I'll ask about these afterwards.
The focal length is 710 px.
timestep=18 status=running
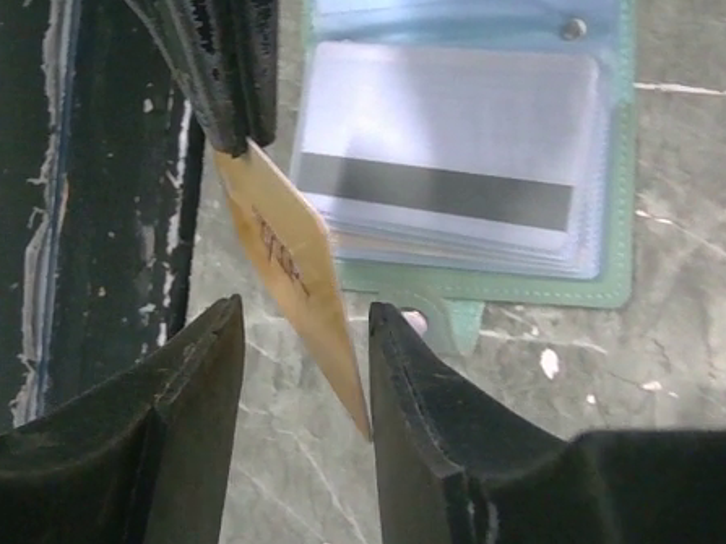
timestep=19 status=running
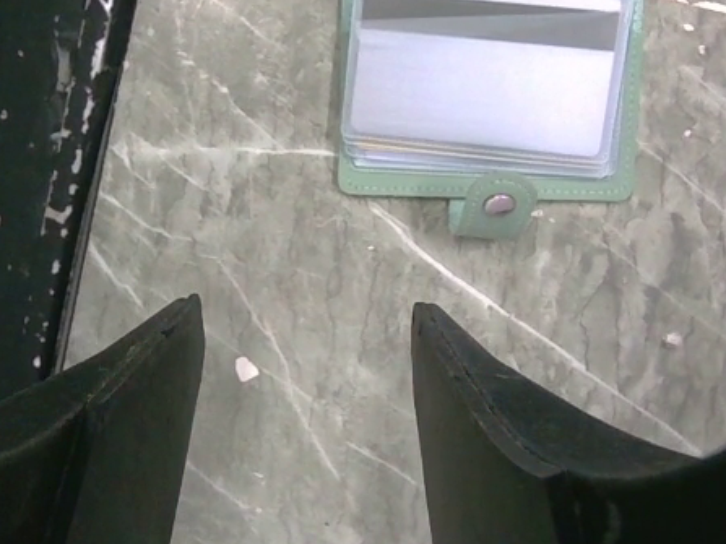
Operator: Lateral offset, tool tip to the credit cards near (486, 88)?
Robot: To be in line with the credit cards near (486, 88), the fingertips should slide 5.9 cm to the right.
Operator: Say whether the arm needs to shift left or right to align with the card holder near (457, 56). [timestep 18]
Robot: The lateral correction needed for the card holder near (457, 56) is to the right.
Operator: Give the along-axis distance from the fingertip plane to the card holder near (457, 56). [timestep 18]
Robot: Looking down the gripper's axis, the fingertips are behind the card holder near (457, 56) by 9.4 cm.
